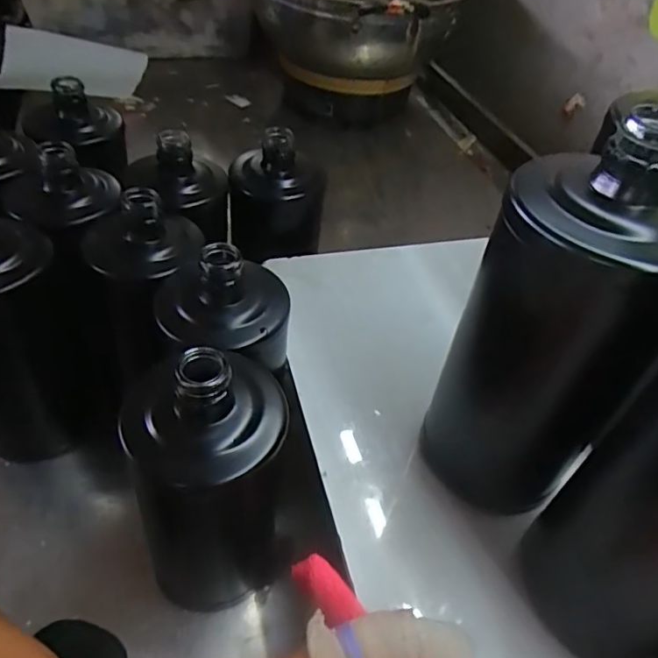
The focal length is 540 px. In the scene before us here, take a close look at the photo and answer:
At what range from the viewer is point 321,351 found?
1.236 feet

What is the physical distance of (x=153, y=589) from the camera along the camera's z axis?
0.359 m

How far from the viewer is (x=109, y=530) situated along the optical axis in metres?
0.379

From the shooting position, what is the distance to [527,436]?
26.4cm

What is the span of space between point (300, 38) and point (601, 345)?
2.382 feet

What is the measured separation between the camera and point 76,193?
37.4cm

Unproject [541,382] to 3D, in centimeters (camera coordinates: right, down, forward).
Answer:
(9.6, 2.4, 24.5)

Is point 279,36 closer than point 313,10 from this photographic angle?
No

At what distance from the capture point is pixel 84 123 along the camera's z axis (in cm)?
44.4

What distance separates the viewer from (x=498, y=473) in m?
0.284

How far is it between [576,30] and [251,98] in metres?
0.479

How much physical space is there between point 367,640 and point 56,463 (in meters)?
0.305

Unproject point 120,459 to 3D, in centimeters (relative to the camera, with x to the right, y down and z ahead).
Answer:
(-16.3, 10.2, 41.6)

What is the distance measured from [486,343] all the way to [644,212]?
8.8cm

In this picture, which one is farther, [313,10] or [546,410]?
[313,10]

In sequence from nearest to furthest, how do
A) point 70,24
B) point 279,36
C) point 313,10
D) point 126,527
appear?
point 126,527
point 313,10
point 279,36
point 70,24

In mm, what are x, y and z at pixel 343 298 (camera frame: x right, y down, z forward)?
(10, -23, 408)

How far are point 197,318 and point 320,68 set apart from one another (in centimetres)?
63.8

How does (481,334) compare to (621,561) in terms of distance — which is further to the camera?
(481,334)

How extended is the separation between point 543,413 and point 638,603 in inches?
3.22

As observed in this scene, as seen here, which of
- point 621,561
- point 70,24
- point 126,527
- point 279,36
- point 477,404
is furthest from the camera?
point 70,24

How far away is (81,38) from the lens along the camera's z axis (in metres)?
0.908

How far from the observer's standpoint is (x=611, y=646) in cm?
23.8
